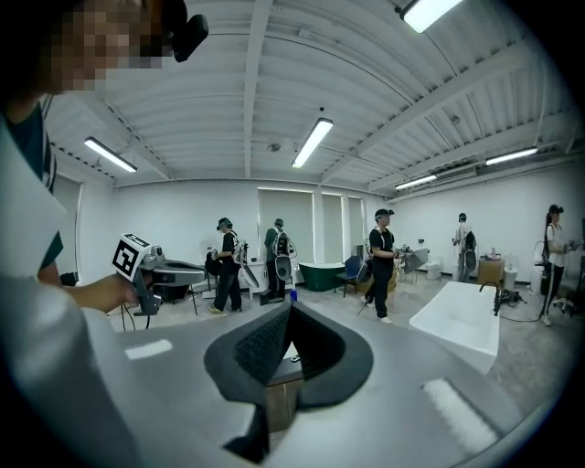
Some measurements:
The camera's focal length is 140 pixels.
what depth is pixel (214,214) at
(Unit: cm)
Close to 306.9 cm.
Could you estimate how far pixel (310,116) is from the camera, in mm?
The depth is 1581 mm.
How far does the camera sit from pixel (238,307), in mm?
Maybe 2197 mm.
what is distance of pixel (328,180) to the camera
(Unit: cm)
About 368.4 cm from the camera.
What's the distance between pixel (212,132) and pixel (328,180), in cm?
approx 301.5 cm
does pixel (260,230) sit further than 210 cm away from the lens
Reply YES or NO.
YES
